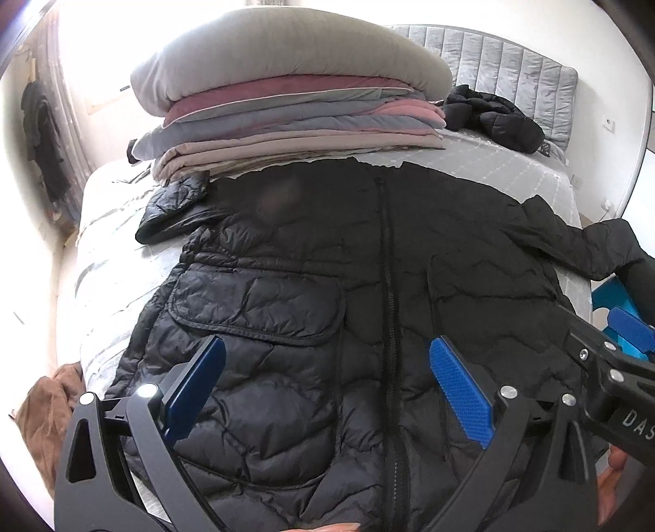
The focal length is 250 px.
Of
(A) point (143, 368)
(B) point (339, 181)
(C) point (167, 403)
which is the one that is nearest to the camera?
(C) point (167, 403)

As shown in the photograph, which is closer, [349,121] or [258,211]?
[258,211]

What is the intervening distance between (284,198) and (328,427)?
358mm

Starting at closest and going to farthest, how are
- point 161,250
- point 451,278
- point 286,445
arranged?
1. point 286,445
2. point 451,278
3. point 161,250

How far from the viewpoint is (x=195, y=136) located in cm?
52.2

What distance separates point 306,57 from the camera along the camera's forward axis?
0.439 metres

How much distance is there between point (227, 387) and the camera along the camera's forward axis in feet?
0.629

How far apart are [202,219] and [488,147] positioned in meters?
1.007

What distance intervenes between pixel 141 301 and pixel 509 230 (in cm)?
60.7

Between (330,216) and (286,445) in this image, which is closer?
(286,445)

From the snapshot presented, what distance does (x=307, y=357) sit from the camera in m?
0.213

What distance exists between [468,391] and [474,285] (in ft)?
0.799

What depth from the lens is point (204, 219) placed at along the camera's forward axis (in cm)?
37.3

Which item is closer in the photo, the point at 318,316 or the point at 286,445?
the point at 286,445

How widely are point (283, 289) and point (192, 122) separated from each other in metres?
0.546

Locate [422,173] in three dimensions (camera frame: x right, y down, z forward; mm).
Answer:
(220, -218, 515)

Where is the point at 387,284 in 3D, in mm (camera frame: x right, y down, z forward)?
(73, 19, 294)

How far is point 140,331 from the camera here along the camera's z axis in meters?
0.238

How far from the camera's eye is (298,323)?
0.773 ft

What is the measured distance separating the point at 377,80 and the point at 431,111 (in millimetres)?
193

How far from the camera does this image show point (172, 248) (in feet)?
1.225

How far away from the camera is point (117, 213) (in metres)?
0.498

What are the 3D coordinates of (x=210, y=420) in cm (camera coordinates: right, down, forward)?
(-9.5, 12.4, 16.3)
